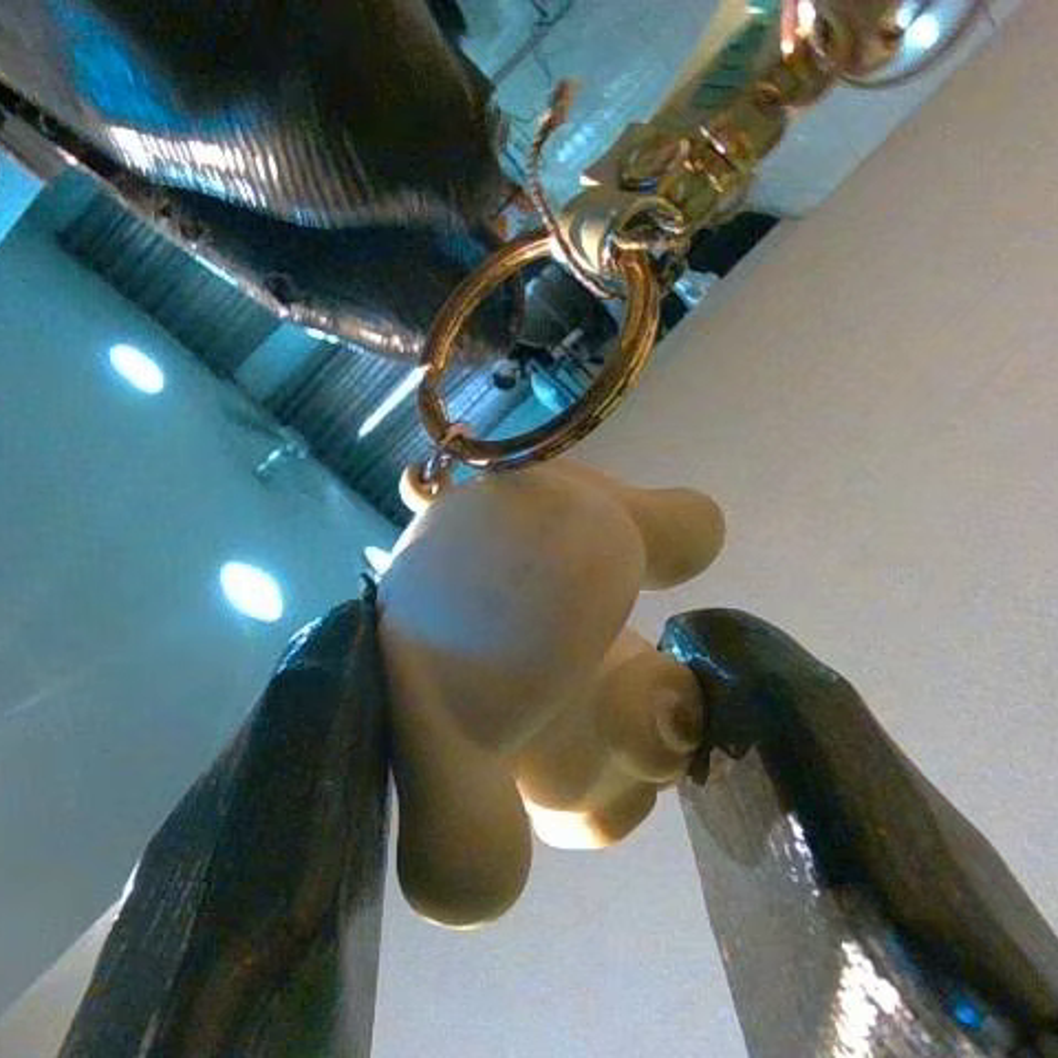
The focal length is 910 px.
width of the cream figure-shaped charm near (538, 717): 1.2 inches
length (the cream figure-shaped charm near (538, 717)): 1.7 inches
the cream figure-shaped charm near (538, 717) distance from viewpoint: 3.3 inches
